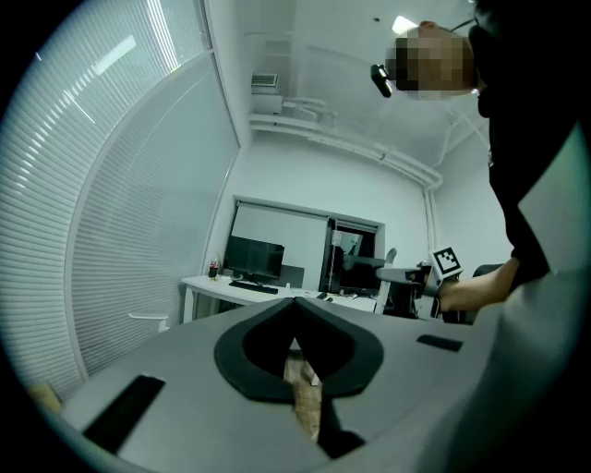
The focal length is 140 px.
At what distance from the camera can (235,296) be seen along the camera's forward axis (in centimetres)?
90.8

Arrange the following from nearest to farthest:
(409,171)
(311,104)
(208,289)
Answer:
(208,289), (311,104), (409,171)

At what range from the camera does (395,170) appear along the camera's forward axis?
2086 millimetres

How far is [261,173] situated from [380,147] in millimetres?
1717

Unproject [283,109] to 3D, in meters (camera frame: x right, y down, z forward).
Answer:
(-0.128, -1.760, 1.577)

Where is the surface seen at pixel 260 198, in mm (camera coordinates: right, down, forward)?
(-407, -450, 1704)

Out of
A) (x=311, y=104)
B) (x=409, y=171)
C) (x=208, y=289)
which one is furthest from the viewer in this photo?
(x=409, y=171)

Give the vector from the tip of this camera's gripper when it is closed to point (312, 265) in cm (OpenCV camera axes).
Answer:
(24.3, 35.7, 163.4)

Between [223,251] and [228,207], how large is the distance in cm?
57.6

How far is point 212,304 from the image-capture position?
51.04 inches

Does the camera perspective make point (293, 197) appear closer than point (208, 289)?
No

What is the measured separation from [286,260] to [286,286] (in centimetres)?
35.7

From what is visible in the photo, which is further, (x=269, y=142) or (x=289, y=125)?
(x=269, y=142)

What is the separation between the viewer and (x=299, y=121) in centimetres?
148.6

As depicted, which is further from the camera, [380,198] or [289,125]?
[380,198]

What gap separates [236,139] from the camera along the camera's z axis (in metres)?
1.425

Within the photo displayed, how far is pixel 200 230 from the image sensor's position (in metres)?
1.164

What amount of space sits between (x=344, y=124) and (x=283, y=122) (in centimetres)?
95.7

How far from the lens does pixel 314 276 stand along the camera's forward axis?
171.6 centimetres

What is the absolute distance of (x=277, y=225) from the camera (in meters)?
1.810

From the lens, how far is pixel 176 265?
0.883 m

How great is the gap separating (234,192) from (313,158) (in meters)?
1.245

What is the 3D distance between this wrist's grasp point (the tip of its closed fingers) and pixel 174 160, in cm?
109.5

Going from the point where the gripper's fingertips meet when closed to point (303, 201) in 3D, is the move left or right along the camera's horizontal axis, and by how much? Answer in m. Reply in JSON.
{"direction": "right", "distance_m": 0.124}

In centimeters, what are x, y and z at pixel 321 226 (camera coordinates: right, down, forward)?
(39.1, -9.4, 186.2)

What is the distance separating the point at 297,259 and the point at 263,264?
0.503m

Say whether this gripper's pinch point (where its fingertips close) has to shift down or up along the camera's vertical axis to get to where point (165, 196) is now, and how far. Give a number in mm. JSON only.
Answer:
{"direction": "up", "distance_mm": 291}
